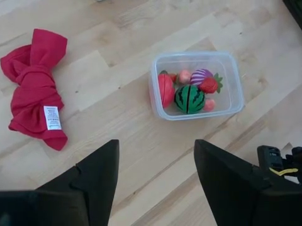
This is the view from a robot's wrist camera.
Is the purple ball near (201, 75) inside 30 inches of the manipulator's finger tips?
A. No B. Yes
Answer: B
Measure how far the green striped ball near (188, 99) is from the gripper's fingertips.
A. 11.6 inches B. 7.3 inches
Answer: A
